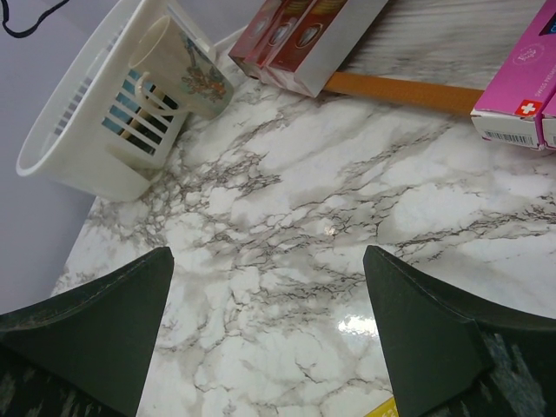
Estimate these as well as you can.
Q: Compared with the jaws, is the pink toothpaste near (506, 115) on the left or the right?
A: Right, I think.
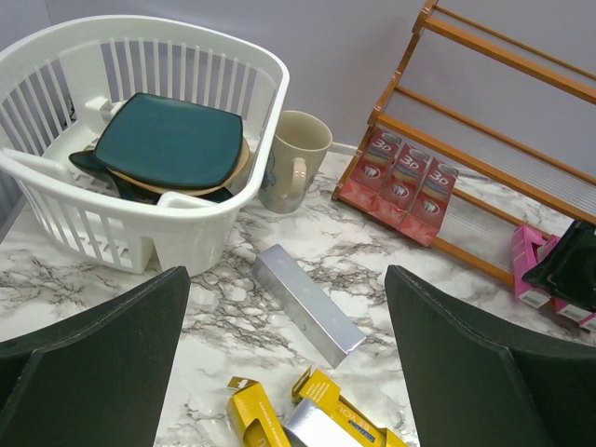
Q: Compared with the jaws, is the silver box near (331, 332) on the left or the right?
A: Right, I think.
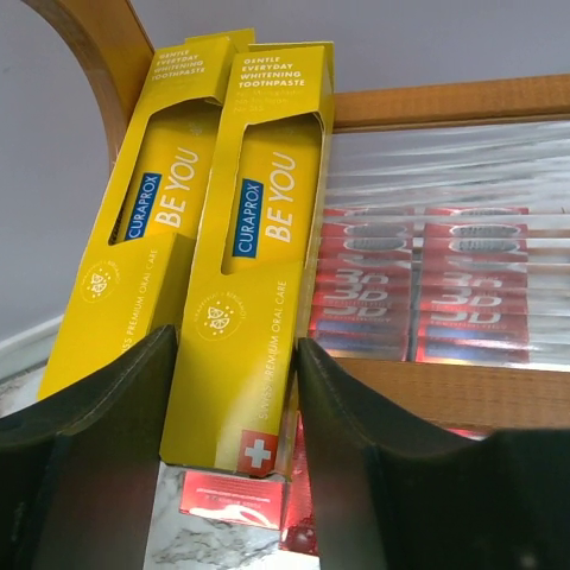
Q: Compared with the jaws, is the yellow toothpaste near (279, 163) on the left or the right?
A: Right, I think.
